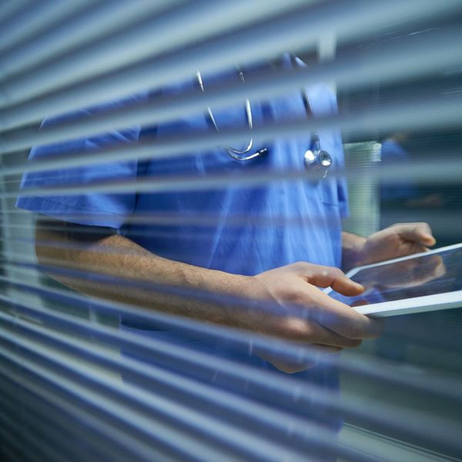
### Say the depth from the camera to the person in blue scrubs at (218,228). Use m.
0.891

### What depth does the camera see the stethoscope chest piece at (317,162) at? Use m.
0.808

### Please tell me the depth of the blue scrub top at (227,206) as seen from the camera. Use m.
0.886

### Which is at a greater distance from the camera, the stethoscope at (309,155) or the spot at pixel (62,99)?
spot at pixel (62,99)

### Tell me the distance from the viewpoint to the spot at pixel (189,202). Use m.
0.900

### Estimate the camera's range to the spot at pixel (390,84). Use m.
0.650

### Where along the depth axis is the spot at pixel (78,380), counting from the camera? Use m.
1.027

